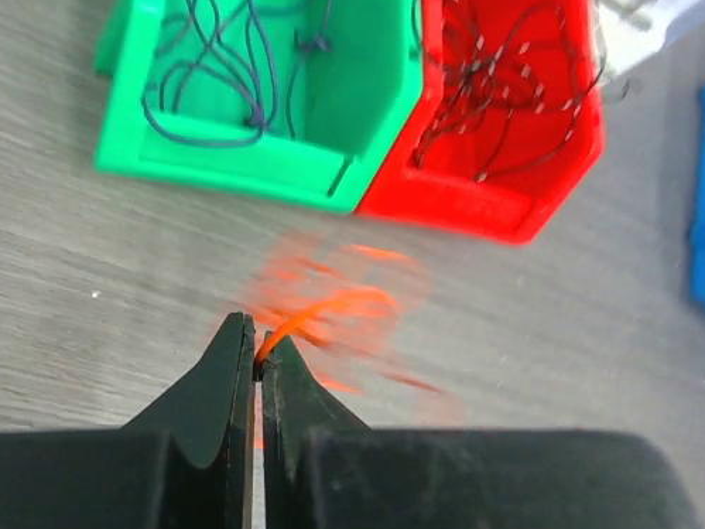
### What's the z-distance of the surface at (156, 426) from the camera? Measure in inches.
roughly 3.2 inches

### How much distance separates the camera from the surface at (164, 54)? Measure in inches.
roughly 10.8 inches

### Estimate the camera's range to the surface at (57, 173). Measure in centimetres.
roughly 24.0 centimetres

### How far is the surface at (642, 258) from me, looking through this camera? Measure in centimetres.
roughly 48.0 centimetres

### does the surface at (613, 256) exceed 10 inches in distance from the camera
yes

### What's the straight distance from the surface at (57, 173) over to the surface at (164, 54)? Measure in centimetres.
roughly 7.8 centimetres

